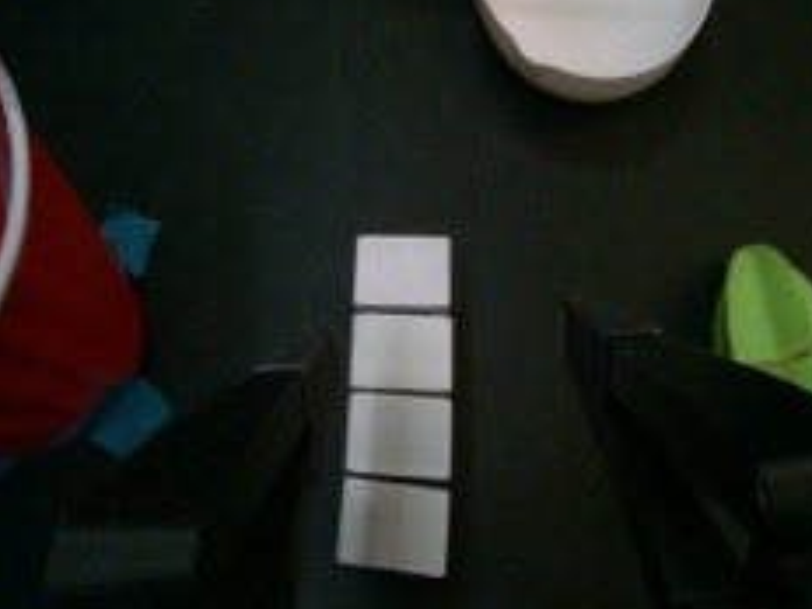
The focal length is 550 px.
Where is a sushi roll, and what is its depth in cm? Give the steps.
Location: (400, 400)
Endpoints: (346, 434), (448, 439)
Size in the image = sqrt((448 - 346)^2 + (439 - 434)^2) = 102 px
Physical size: about 3.6 cm
Distance from the camera = focal length * physical size / size in the image = 550 * 3.6 / 102 = 19.4 cm
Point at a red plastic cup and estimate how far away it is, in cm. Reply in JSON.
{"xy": [43, 288], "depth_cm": 15.5}
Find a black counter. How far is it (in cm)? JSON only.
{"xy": [239, 8], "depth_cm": 27.3}
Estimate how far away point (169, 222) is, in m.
0.241
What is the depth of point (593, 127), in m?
0.264
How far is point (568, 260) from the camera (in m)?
0.246
